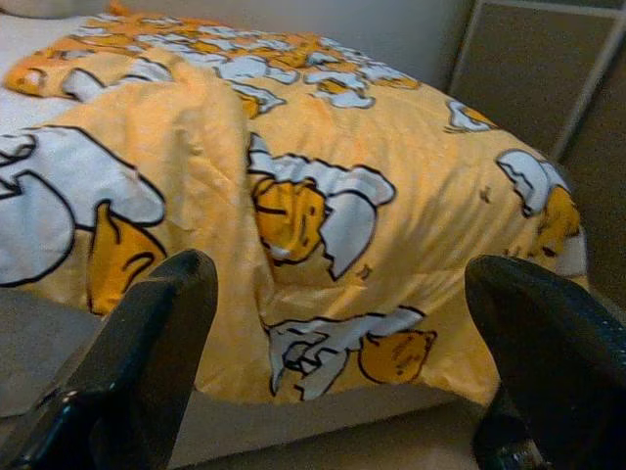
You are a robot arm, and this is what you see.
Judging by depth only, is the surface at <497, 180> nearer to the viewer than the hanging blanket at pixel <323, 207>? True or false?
false
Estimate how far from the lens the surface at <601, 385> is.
About 6.1 cm.
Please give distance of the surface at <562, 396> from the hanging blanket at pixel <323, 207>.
I'd say 42.8 cm.
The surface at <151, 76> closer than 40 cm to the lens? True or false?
false
